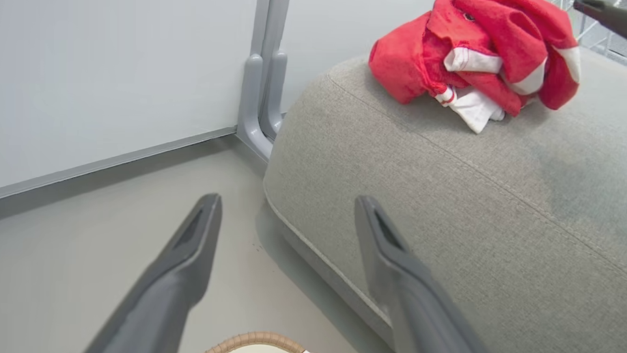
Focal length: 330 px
> The clothing at pixel x=476, y=42 is how far from the camera? (in inches)
13.7 in
> Can you tell how far the grey post at pixel x=264, y=89 is from the camera? (in inches)
29.9 in
> What's the z-distance of point x=423, y=79 from the camera? (in inches)
14.0 in
> Which is the more faraway one, point x=429, y=212 or point x=242, y=108?
point x=242, y=108
> Determine the distance from point x=414, y=350 to point x=97, y=239. (in inches)
24.1 in
> Does point x=391, y=158 appear closer to the camera than point x=192, y=53 in this picture? (yes/no)
yes
> Which one is deeper in the image, point x=97, y=239 or point x=414, y=350?
point x=97, y=239
